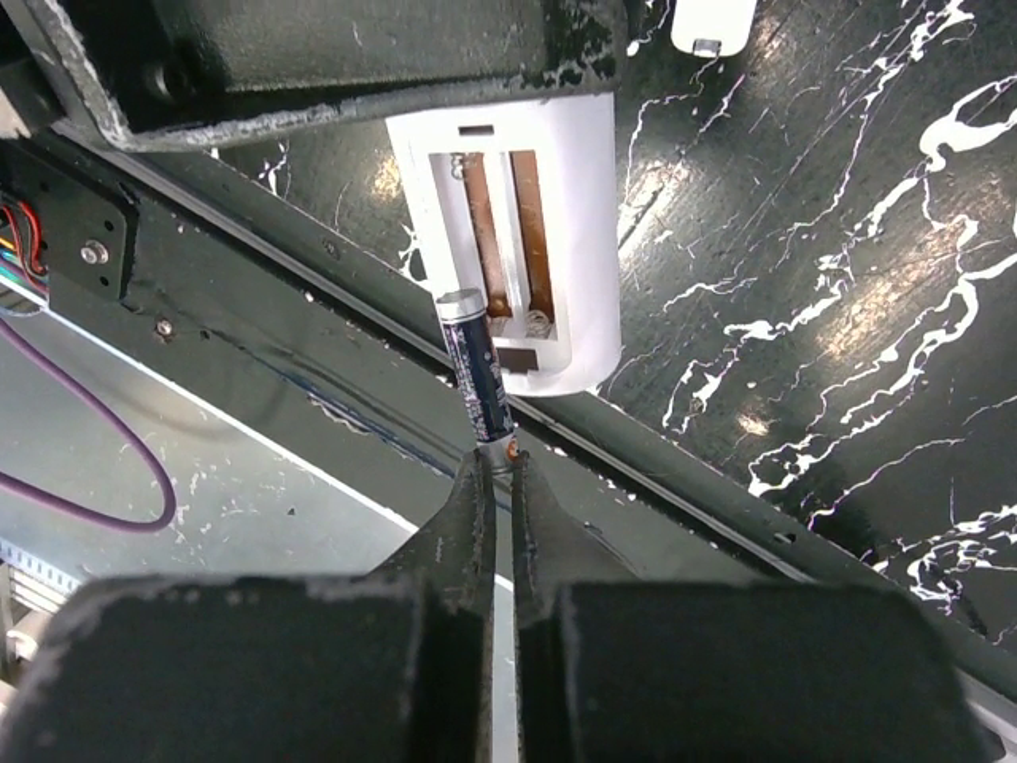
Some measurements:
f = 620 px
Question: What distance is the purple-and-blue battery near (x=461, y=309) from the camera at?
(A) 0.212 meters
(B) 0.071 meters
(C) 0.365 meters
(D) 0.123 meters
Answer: (D)

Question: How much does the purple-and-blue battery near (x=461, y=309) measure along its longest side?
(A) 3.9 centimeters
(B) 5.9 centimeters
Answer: (A)

